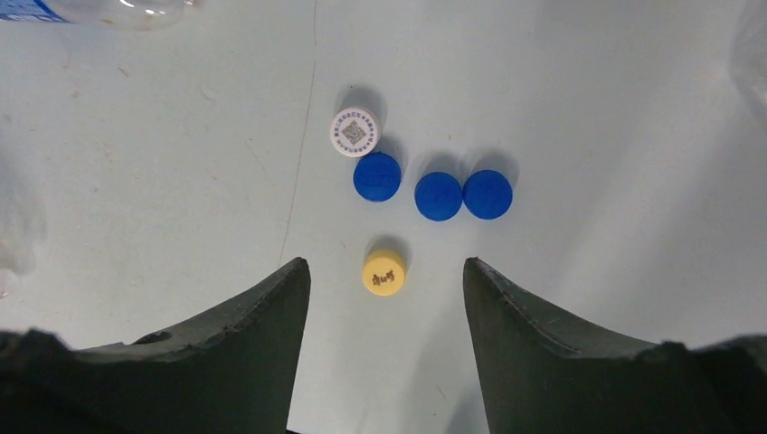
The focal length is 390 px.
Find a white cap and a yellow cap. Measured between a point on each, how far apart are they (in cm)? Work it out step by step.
White cap: at (355, 127), depth: about 23.1 cm
Yellow cap: at (384, 271), depth: about 25.9 cm
Gap in the image plane: about 9.1 cm
Depth gap = 25.9 - 23.1 = 2.8 cm
Total distance = sqrt(gap in the image plane^2 + depth gap^2) = sqrt(9.1^2 + 2.8^2) = 9.5 cm
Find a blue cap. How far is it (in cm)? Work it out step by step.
Position in the image: (438, 189)
Edges: (435, 172), (440, 220)
Apparent size = sqrt((440 - 435)^2 + (220 - 172)^2) = 48 px
Physical size: about 3.0 cm
Distance from the camera = focal length * physical size / apparent size = 390 * 3.0 / 48 = 24.4 cm
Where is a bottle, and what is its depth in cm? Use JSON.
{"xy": [110, 18], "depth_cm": 20.6}
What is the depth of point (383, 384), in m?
0.301
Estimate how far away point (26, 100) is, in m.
0.250
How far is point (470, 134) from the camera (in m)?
0.241
